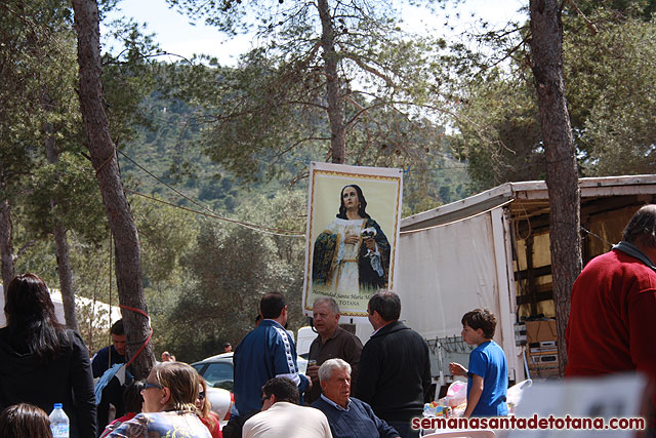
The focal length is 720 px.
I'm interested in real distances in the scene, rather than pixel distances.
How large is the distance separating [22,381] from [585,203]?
9.11m

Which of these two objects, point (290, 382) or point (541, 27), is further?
point (541, 27)

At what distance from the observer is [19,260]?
28500 millimetres

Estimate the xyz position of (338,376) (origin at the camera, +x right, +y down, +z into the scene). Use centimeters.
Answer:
(7, 101, 465)

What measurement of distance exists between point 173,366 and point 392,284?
5053mm

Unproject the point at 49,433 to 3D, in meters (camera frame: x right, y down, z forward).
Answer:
(-1.35, 1.04, 3.50)

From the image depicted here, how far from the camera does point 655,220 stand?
10.3 feet

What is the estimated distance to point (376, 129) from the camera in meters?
14.6

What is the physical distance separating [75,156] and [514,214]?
9258 millimetres

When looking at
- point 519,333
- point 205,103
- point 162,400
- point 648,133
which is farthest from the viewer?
point 648,133

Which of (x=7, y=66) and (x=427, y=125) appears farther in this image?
(x=427, y=125)

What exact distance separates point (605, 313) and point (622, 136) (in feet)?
61.6

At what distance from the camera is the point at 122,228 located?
664 centimetres

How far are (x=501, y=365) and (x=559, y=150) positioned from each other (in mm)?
2821

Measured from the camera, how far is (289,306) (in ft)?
115

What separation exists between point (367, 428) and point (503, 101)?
8.54m

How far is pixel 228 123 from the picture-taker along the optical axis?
1373 cm

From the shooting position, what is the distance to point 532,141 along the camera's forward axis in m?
25.1

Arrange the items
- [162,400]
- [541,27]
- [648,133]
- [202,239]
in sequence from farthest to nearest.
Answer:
[202,239] → [648,133] → [541,27] → [162,400]

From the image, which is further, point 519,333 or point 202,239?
point 202,239

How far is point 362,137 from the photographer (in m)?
15.9

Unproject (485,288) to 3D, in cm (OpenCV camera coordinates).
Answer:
(214, 95, 985)

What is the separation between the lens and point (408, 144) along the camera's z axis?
1420 centimetres
